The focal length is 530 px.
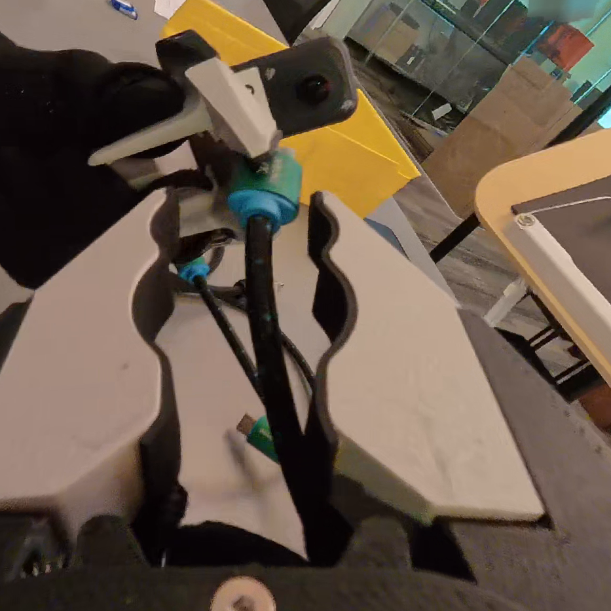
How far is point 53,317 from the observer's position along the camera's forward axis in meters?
0.086

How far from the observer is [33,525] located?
60 mm

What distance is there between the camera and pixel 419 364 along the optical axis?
0.284ft

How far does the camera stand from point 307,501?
14.0cm

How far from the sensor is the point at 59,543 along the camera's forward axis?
0.212ft

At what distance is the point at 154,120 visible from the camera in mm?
188

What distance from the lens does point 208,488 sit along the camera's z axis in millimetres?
309
